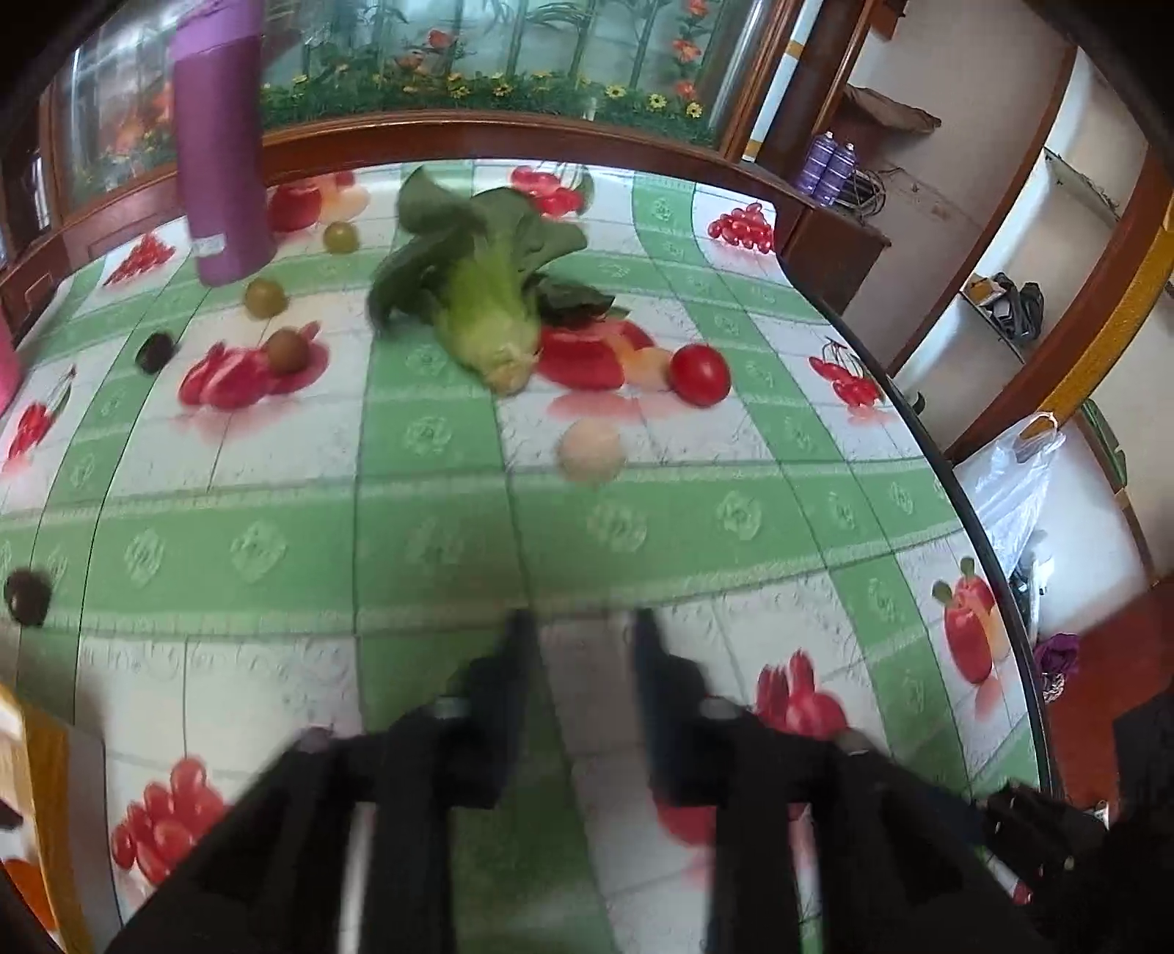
The bok choy, compared to the red tomato at (699, 375), appears on the left side in the image.
Sliding the pale garlic bulb over to the bok choy would move it in the image in this vertical direction: up.
camera-frame move from the red tomato at (699, 375) to the pale garlic bulb at (591, 450): 5 cm to the left, 4 cm down and 2 cm back
